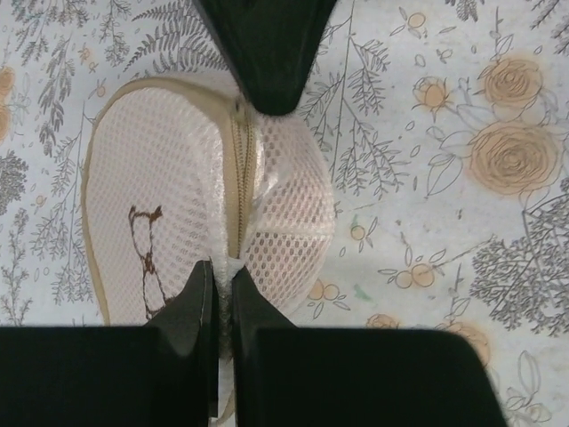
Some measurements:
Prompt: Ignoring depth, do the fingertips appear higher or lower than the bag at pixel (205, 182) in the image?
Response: Lower.

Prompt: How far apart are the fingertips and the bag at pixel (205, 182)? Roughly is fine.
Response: 35 millimetres.

